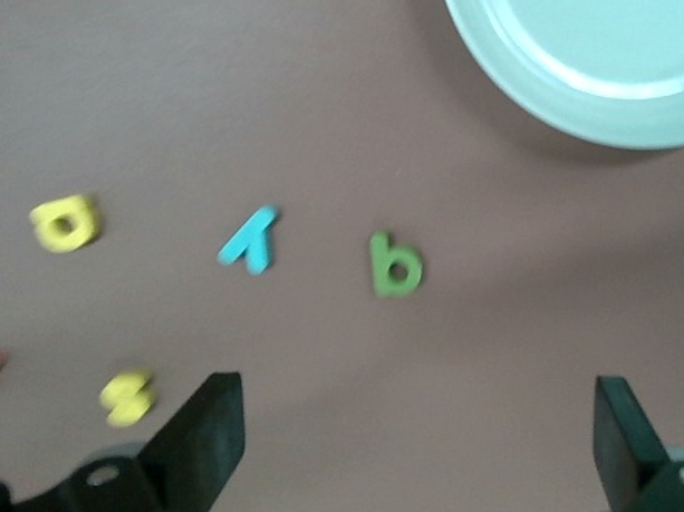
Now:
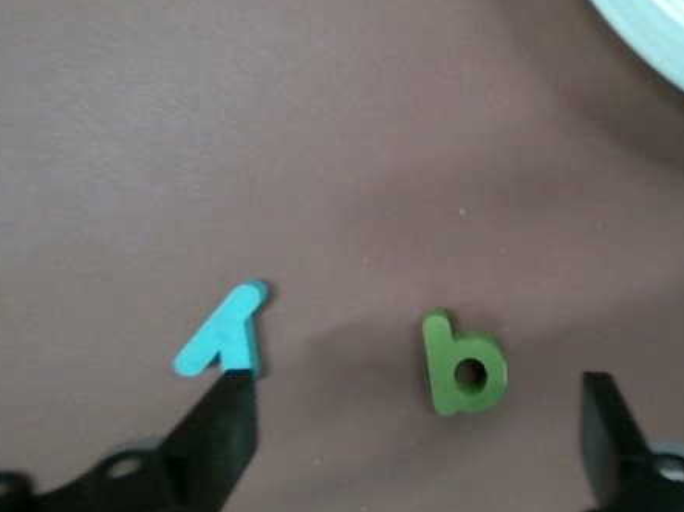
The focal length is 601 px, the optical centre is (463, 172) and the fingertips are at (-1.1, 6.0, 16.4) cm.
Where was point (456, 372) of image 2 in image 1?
[389, 270]
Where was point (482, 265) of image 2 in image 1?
[409, 205]
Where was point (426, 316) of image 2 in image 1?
[373, 235]
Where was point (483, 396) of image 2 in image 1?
[404, 287]
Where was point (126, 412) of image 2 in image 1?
[188, 283]
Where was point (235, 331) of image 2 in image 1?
[256, 238]
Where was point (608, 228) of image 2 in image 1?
[490, 189]
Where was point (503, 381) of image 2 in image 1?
[418, 279]
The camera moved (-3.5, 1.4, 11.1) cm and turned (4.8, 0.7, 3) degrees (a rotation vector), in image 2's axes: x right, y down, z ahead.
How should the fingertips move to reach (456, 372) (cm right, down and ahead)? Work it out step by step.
Match in image 1: (389, 270)
Lens distortion: small
With the camera's turn undone = (389, 270) rotated by (-4.8, -0.7, -3) degrees = (387, 327)
Disparity in x = 387 − 456 = -69 px
Pixels from centre = 387 − 463 = -76 px
Depth = (focal length × move right − pixels from centre × move ahead) ÷ disparity = (601 × (-3.5) − (-76) × 11.1) ÷ (-69) = (-2103.5 − (-843.6)) ÷ (-69) = -1259.9 ÷ (-69) = 18.3 cm
Right of the camera = (x − centre x) × depth ÷ focal length = (456 − 463) × 18.3 ÷ 601 = -0.2 cm
Down from the camera = (y − centre y) × depth ÷ focal length = (372 − 172) × 18.3 ÷ 601 = 6.1 cm
Offset = (right, down, depth) − fingertips = (-0.2, 6.1, 18.3) − (-1.1, 6.0, 16.4) = (0.9, 0.1, 1.9) cm
If I closed now, would that point be between the fingertips? no
